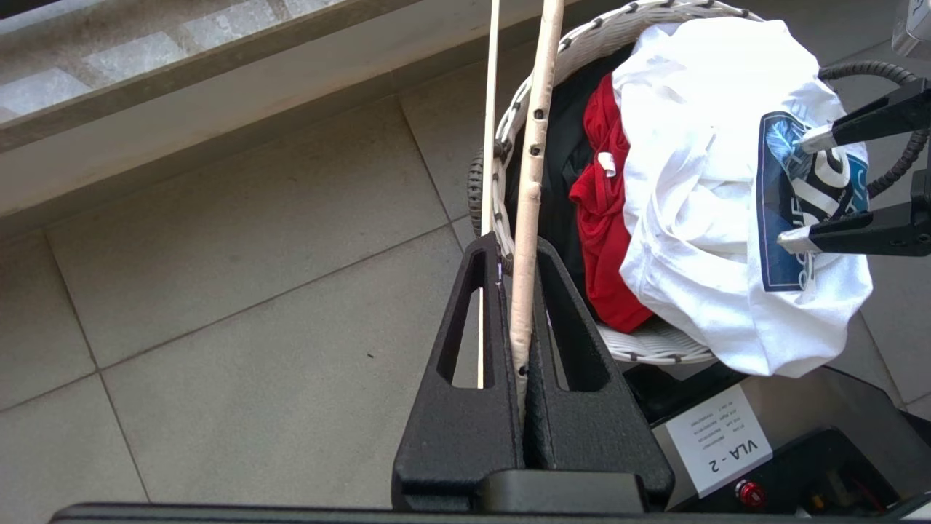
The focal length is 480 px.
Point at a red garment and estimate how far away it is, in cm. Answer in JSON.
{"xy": [596, 193], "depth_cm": 45.6}
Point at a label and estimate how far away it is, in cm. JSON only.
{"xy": [716, 431], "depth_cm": 53.7}
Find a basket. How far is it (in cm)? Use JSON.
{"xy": [660, 346], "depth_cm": 48.1}
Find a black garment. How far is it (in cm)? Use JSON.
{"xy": [567, 159], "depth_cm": 47.7}
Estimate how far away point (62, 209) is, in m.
0.69
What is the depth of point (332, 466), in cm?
73.8
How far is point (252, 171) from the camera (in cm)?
75.4
